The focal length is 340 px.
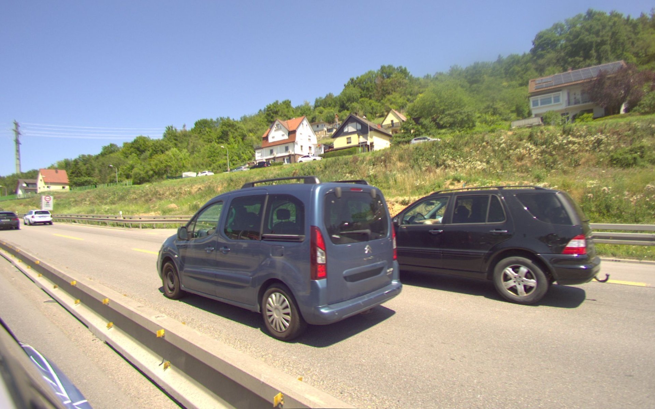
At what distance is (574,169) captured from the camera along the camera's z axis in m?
25.4

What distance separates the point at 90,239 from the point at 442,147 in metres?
29.5

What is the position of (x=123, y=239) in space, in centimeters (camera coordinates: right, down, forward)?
(-1009, 177, 1727)

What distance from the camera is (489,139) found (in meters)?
31.9

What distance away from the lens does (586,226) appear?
4.63 m

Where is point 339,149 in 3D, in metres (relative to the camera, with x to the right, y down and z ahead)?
(3.41, -10.66, 69.05)

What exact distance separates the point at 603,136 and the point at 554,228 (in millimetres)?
29465

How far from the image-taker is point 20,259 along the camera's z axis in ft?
28.9

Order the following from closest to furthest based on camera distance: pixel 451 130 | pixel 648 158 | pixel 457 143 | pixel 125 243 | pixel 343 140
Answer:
pixel 125 243
pixel 648 158
pixel 457 143
pixel 451 130
pixel 343 140

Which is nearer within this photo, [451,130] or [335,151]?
[451,130]

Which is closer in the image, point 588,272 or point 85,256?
point 588,272

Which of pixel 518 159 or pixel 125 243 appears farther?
pixel 518 159

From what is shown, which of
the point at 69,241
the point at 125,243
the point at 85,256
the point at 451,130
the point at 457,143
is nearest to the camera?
the point at 85,256

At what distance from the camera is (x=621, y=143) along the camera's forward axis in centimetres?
2593

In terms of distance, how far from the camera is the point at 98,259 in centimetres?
1014

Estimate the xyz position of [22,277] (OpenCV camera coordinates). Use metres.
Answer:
(-6.75, 1.62, 7.67)

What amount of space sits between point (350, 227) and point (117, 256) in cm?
1023

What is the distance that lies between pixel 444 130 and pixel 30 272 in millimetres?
55389

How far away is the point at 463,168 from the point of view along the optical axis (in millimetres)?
30011

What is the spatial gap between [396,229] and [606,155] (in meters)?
31.1

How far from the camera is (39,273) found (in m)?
6.87

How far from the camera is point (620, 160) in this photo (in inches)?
970

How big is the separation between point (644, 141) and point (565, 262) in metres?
28.6
